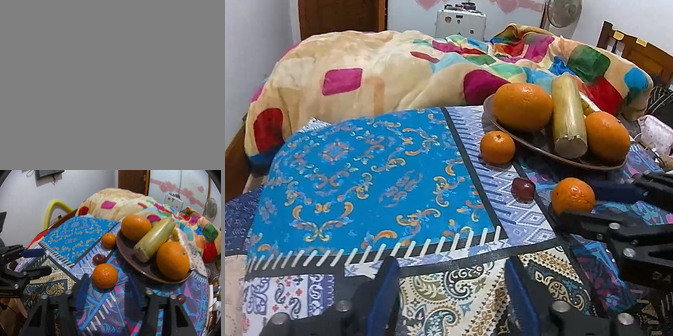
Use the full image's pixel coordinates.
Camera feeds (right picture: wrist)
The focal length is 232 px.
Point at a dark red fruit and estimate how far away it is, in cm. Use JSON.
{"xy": [523, 187], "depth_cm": 18.2}
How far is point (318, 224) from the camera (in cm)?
15.3
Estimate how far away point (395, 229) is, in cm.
15.8
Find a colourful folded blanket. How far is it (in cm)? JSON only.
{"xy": [384, 68], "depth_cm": 43.8}
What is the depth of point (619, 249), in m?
0.11
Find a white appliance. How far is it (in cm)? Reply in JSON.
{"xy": [459, 21], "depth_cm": 128.1}
